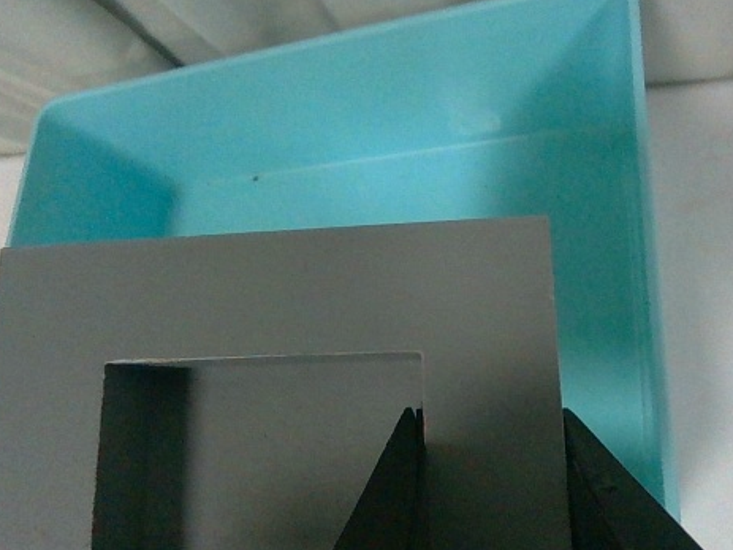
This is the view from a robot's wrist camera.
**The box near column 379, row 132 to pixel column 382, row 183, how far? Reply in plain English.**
roughly 32 millimetres

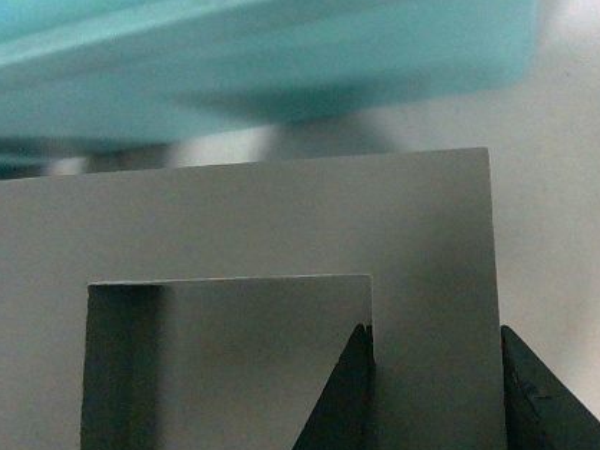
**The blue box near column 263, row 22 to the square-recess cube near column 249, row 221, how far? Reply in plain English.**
roughly 36 millimetres

